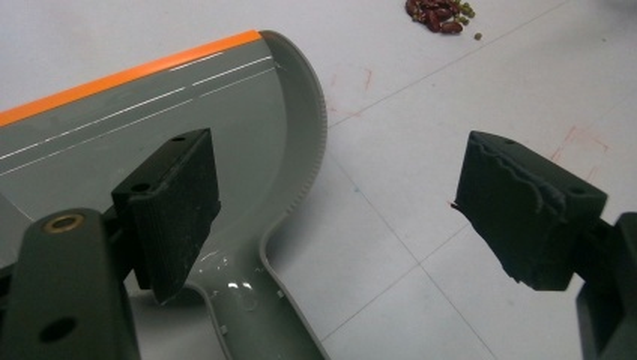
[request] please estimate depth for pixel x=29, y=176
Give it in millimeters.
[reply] 167 mm
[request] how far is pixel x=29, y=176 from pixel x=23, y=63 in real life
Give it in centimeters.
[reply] 8.3 cm
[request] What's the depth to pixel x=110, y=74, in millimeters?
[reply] 202 mm
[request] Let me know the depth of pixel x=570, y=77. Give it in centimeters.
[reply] 23.8 cm
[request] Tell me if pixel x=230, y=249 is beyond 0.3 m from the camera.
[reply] no
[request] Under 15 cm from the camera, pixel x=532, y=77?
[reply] no
